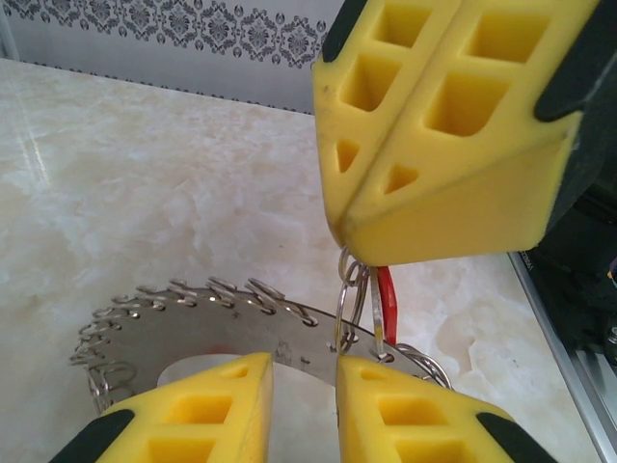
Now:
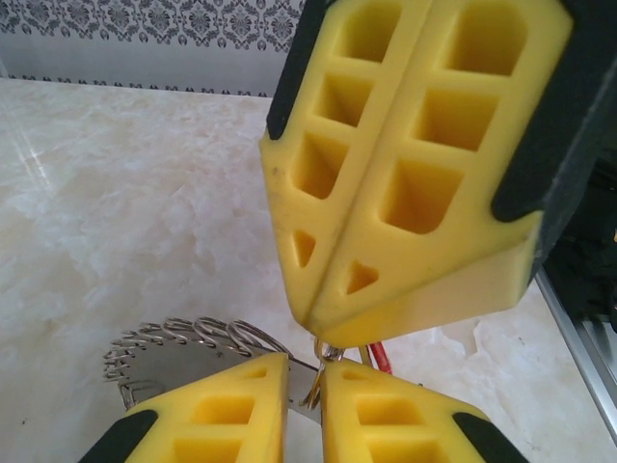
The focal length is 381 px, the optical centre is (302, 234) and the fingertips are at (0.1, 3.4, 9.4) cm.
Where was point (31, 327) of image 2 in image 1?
[15, 301]
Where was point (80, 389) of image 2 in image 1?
[58, 368]
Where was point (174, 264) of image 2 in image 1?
[170, 254]
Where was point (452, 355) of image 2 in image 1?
[447, 371]
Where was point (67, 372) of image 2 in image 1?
[46, 349]
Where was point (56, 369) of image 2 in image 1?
[35, 345]
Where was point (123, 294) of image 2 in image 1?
[115, 278]
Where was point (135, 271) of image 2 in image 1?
[130, 257]
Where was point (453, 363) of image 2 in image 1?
[448, 378]
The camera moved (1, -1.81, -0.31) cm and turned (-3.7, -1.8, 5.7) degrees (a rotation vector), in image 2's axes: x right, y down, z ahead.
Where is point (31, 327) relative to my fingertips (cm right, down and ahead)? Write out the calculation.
Same point in image 1: (15, 301)
Lens distortion: small
With the camera's turn undone = (15, 301) rotated by (3.7, 1.8, -5.7) degrees = (43, 301)
Shift in y = 301 - 327 = -26 px
Pixels from centre = 301 - 234 = 67 px
Depth = (focal length * move down - pixels from centre * move ahead) / shift = (381 * (-1.81) - 67 * (-0.31)) / (-26) = (-689.61 - (-20.77)) / (-26) = -668.84 / (-26) = 25.7 cm
Right of the camera ≈ -18.6 cm
Down from the camera ≈ 6.4 cm
Offset = (right, down, depth) - fingertips = (-18.6, 6.4, 25.7) - (0.1, 3.4, 9.4) = (-18.7, 3.0, 16.3) cm
Between the fingers? no
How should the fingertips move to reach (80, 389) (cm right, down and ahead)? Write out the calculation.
Same point in image 1: (58, 368)
Lens distortion: small
With the camera's turn undone = (58, 368) rotated by (3.7, 1.8, -5.7) degrees = (92, 361)
Shift in y = 361 - 389 = -28 px
Pixels from centre = 361 - 234 = 127 px
Depth = (focal length * move down - pixels from centre * move ahead) / shift = (381 * (-1.81) - 127 * (-0.31)) / (-28) = (-689.61 - (-39.37)) / (-28) = -650.24 / (-28) = 23.2 cm
Right of the camera ≈ -13.7 cm
Down from the camera ≈ 9.6 cm
Offset = (right, down, depth) - fingertips = (-13.7, 9.6, 23.2) - (0.1, 3.4, 9.4) = (-13.8, 6.2, 13.8) cm
Between the fingers? no
